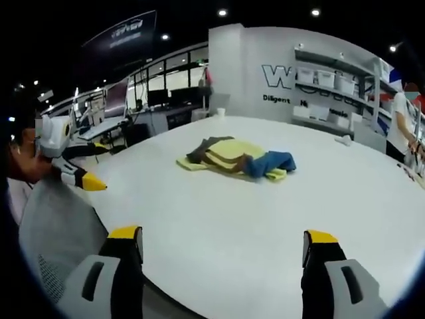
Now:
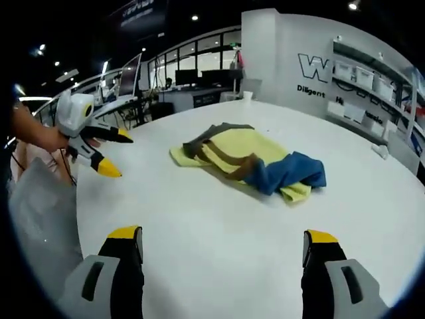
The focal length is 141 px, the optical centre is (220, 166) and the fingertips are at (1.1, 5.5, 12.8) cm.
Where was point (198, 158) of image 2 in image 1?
[204, 163]
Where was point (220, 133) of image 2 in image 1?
[214, 144]
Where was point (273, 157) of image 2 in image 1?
[257, 155]
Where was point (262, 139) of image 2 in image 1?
[246, 144]
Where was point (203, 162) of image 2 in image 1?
[208, 165]
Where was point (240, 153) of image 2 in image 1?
[235, 155]
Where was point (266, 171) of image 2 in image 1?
[255, 163]
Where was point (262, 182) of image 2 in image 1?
[255, 170]
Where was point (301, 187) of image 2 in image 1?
[279, 171]
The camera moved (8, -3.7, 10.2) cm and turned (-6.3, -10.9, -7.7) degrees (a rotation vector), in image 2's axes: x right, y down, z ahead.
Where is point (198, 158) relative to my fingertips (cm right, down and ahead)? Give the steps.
Same point in image 1: (204, 163)
Lens distortion: small
Without the rotation = (204, 163) rotated by (6.3, 10.9, 7.7) degrees = (232, 147)
Parallax in x = 232 - 198 = 34 px
Pixels from centre = 232 - 220 = 12 px
Depth = (focal length * move right - pixels from centre * move ahead) / parallax = (141 * 8 - 12 * 10.2) / 34 = (1128 - 122.4) / 34 = 1005.6 / 34 = 29.6 cm
Right of the camera: about -4.8 cm
Down from the camera: about -1.7 cm
From the fingertips = (right, down, depth) - fingertips = (-4.8, -1.7, 29.6) - (1.1, 5.5, 12.8) = (-5.9, -7.2, 16.8) cm
Would closing now pinch that exact spot? no
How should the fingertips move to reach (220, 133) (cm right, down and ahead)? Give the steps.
Same point in image 1: (214, 144)
Lens distortion: small
Without the rotation = (214, 144) rotated by (6.3, 10.9, 7.7) degrees = (245, 129)
Parallax in x = 245 - 220 = 25 px
Pixels from centre = 245 - 220 = 25 px
Depth = (focal length * move right - pixels from centre * move ahead) / parallax = (141 * 8 - 25 * 10.2) / 25 = (1128 - 255) / 25 = 873 / 25 = 34.9 cm
Right of the camera = (x - centre x) * depth / focal length = (220 - 220) * 34.9 / 141 = 0.0 cm
Down from the camera = (y - centre y) * depth / focal length = (133 - 166) * 34.9 / 141 = -8.2 cm
From the fingertips = (right, down, depth) - fingertips = (0.0, -8.2, 34.9) - (1.1, 5.5, 12.8) = (-1.1, -13.7, 22.1) cm
Would closing now pinch that exact spot? no
